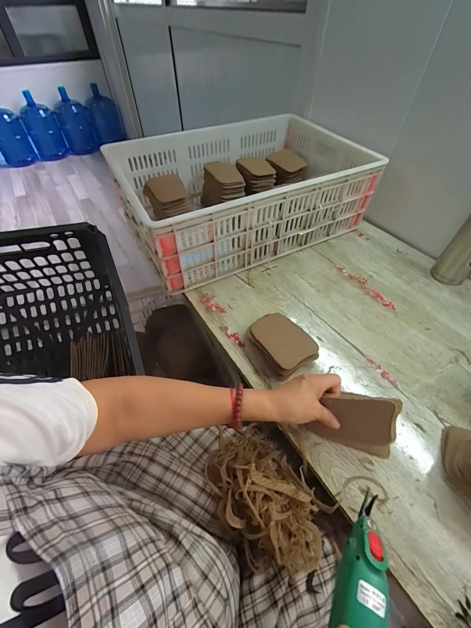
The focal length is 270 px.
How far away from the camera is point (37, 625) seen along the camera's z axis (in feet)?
0.48

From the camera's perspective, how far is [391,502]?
37.1 cm

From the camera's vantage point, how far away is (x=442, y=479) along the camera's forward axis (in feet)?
1.28

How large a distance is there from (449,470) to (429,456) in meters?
0.03

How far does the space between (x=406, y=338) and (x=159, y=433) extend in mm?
500

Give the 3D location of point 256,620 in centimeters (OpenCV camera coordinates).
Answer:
(2.4, 35.9, 31.6)

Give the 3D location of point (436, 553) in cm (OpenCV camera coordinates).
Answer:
(25.2, 30.0, 33.7)

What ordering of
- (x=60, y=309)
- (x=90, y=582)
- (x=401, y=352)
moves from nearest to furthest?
1. (x=90, y=582)
2. (x=401, y=352)
3. (x=60, y=309)

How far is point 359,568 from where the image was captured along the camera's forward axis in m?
0.26

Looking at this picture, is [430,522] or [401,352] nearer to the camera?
[430,522]

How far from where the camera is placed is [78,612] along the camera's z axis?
0.14 metres

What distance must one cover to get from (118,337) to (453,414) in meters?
0.72

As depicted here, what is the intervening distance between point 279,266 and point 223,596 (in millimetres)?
598

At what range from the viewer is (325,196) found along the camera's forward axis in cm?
64.8

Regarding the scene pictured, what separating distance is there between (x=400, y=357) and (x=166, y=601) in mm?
509

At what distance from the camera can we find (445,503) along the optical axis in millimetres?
372

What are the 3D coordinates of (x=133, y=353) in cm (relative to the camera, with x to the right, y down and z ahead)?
(-20.8, 8.1, 54.7)

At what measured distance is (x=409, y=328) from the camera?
0.56 m

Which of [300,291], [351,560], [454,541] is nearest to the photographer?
[351,560]

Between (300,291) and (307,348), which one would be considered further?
(300,291)

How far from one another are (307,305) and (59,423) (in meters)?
0.50

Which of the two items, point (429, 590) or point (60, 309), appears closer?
point (429, 590)

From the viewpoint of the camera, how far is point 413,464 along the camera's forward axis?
0.40 metres
